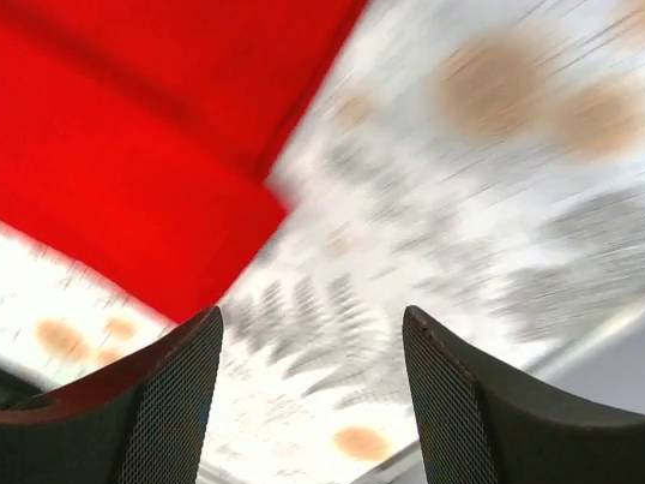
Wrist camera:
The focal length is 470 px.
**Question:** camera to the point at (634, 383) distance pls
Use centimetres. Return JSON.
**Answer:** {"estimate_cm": 23.9}

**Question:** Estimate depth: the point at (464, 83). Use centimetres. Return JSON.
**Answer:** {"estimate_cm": 17.7}

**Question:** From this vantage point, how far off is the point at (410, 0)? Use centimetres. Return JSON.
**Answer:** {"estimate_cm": 16.6}

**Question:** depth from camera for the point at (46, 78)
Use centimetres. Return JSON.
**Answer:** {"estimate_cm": 20.9}

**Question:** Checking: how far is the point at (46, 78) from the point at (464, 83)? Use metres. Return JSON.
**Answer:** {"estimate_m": 0.180}

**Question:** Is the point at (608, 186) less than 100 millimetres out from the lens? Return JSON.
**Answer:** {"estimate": false}

